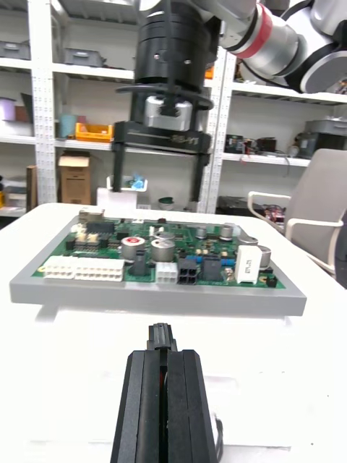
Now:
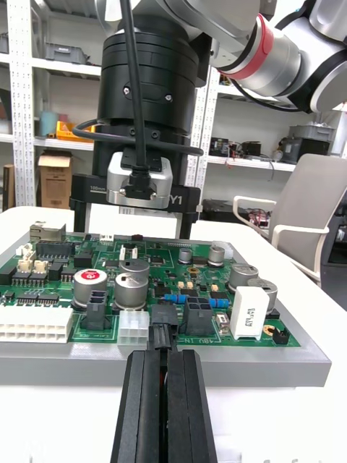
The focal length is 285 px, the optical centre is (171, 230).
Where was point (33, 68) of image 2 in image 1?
[53, 73]
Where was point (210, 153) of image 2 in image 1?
[224, 150]
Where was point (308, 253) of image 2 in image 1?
[322, 246]
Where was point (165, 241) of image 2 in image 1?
[185, 223]
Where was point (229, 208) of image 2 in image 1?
[244, 204]
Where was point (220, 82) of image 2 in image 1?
[234, 80]
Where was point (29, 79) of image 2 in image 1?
[50, 83]
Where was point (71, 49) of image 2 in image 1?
[89, 53]
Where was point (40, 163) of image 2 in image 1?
[60, 164]
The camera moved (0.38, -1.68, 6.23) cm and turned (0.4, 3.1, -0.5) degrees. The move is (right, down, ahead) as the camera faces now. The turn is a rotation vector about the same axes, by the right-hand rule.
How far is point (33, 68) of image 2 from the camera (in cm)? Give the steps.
Match in image 1: (53, 73)
Lens distortion: small
With the camera's turn undone = (53, 73) rotated by (-0.4, -3.1, 0.5) degrees = (36, 71)
Disparity in x = 36 - 33 = 3 px, too small to triangulate
Estimated depth ~ 216.7 cm
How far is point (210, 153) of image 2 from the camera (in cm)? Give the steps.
Match in image 1: (224, 150)
Lens distortion: small
With the camera's turn undone = (224, 150) rotated by (-0.4, -3.1, 0.5) degrees = (209, 153)
Disparity in x = 209 - 210 = -1 px, too small to triangulate
Estimated depth ~ 256.9 cm
